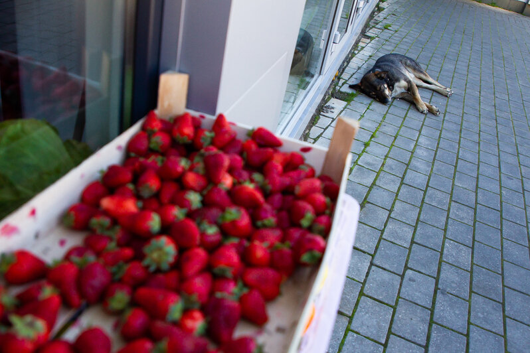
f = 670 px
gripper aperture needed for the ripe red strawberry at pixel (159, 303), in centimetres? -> 3.1
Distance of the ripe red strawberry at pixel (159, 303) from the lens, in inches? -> 25.8
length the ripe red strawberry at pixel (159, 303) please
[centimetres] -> 5.1
